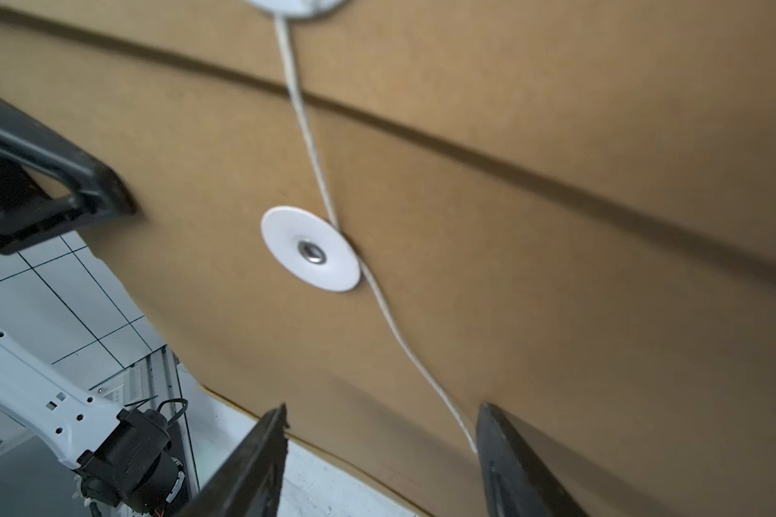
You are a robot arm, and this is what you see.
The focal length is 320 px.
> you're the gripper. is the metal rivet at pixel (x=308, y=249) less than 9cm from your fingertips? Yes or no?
yes
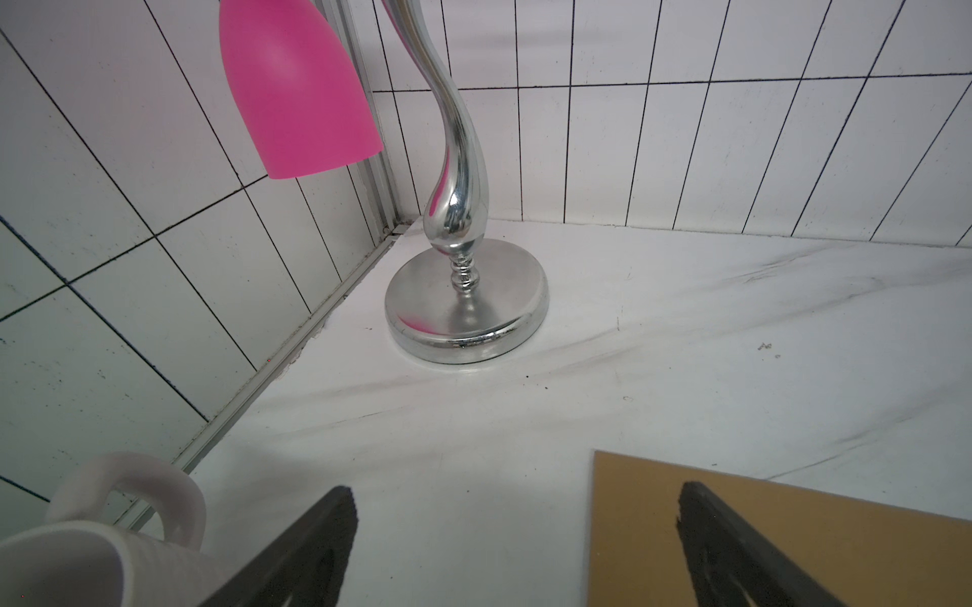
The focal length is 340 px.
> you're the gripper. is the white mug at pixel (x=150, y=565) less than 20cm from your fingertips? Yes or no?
yes
